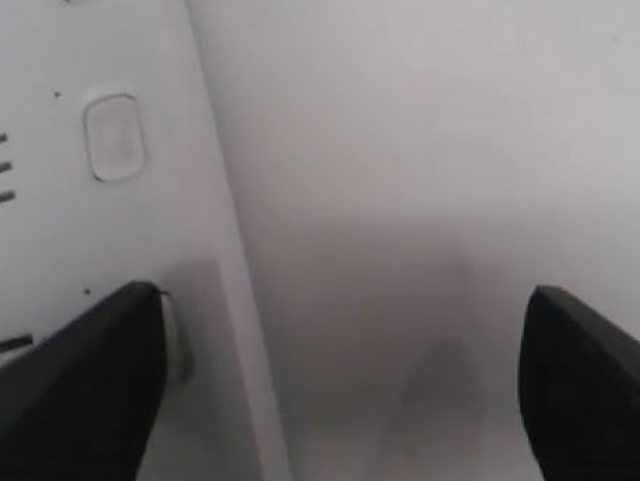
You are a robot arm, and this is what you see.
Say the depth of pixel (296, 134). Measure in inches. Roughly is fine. 6 inches
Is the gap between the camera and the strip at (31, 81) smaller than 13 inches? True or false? True
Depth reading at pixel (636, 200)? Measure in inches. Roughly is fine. 6 inches
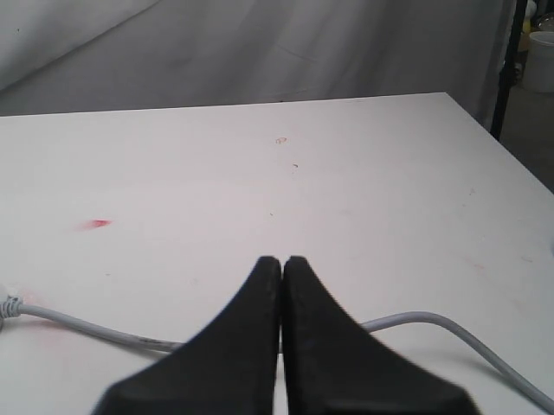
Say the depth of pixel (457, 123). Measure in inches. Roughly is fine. 23 inches
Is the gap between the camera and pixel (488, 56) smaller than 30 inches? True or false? False
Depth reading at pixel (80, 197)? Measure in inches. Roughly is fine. 18 inches
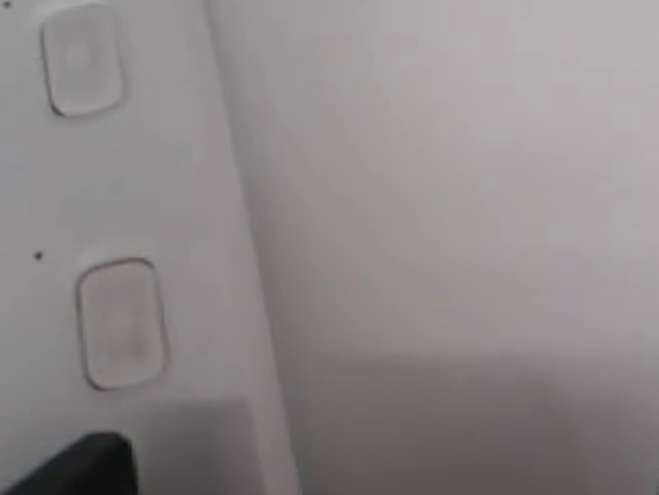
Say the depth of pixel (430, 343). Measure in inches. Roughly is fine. 6 inches
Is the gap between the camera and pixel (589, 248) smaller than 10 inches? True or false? True
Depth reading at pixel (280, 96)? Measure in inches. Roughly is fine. 6 inches
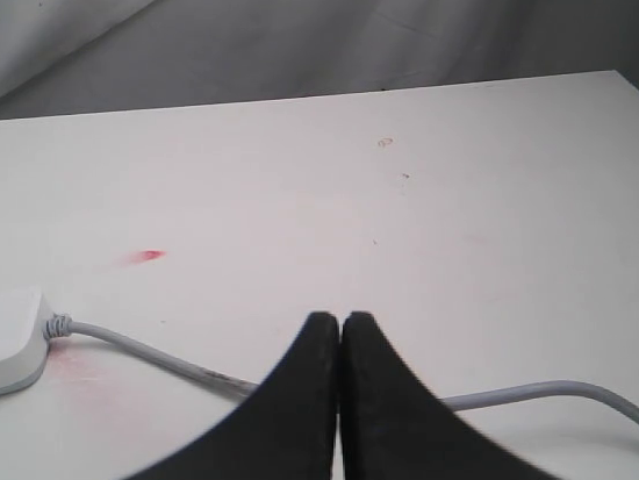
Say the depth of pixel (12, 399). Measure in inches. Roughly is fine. 14 inches
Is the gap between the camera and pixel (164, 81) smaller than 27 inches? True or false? False
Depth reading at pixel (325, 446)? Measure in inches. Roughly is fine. 3 inches
